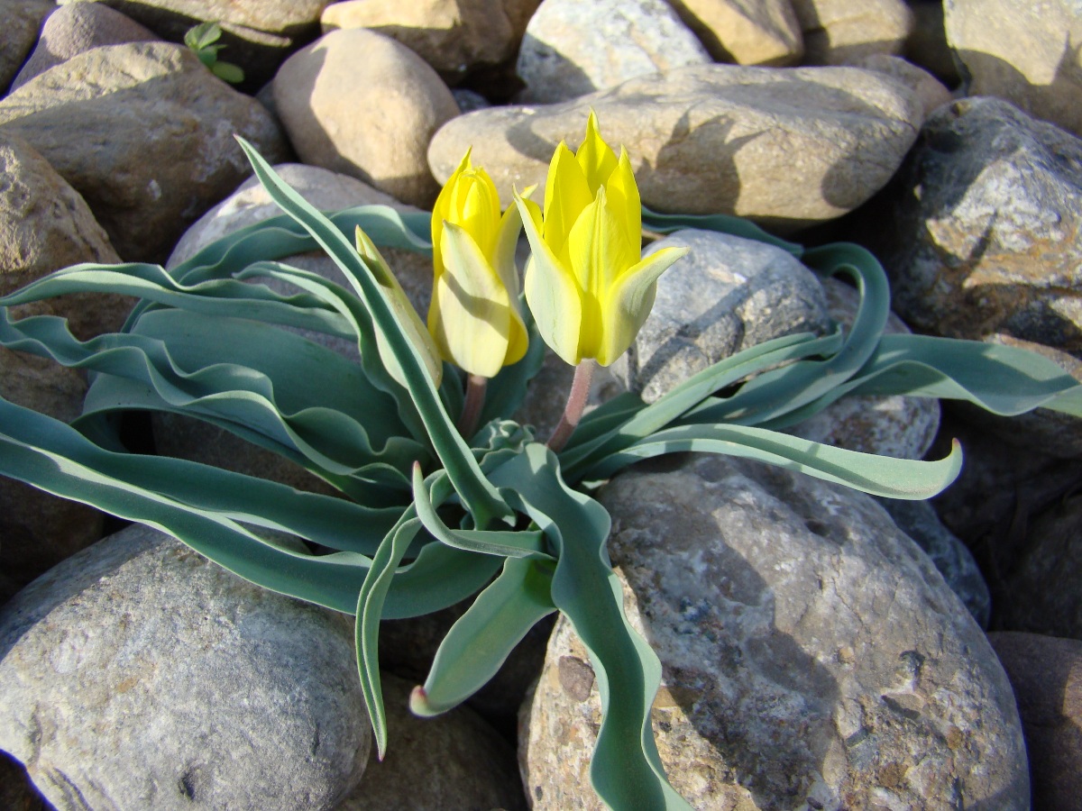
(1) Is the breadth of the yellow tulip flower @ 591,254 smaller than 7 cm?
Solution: yes
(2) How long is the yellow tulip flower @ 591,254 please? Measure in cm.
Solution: It comes to about 5.6 cm.
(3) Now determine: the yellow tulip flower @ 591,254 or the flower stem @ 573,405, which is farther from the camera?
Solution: That's the flower stem.
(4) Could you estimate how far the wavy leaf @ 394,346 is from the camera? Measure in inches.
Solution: Roughly 10.2 in from the viewpoint.
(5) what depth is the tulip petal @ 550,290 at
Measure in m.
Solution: Approximately 0.236 m.
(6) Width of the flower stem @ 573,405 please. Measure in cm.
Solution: I'd say 0.4 cm.
